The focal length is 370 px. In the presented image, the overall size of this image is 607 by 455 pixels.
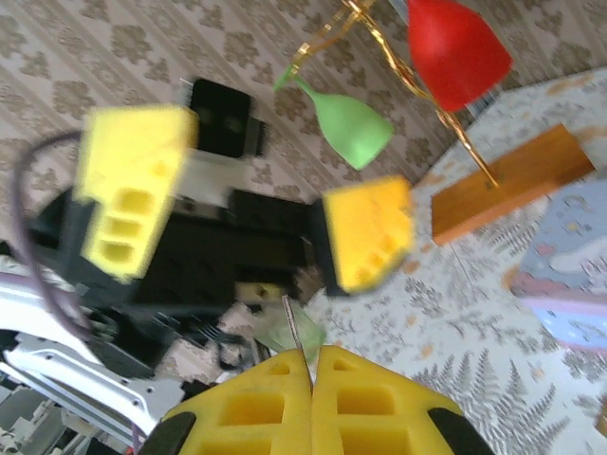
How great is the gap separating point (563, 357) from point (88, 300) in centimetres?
35.8

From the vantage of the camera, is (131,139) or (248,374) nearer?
(248,374)

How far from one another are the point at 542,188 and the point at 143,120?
49.1 centimetres

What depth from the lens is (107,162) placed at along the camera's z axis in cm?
10.7

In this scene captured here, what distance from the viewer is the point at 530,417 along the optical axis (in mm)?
298

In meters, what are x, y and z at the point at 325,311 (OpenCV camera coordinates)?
(0.035, 0.150, 0.662)

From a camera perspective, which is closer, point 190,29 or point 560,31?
point 560,31

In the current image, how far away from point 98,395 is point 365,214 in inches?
14.72

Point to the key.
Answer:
(300, 343)

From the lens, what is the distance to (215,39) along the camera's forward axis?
0.695m

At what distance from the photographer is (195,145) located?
206mm

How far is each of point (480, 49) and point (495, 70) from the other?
0.083ft

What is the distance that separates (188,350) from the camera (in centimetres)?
76.6

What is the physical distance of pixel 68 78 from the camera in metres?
0.647

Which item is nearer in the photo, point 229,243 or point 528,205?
point 229,243

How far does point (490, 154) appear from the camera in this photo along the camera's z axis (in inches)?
24.74

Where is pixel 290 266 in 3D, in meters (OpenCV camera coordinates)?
(-0.009, 0.022, 0.208)

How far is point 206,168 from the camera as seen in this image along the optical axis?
21.3 centimetres
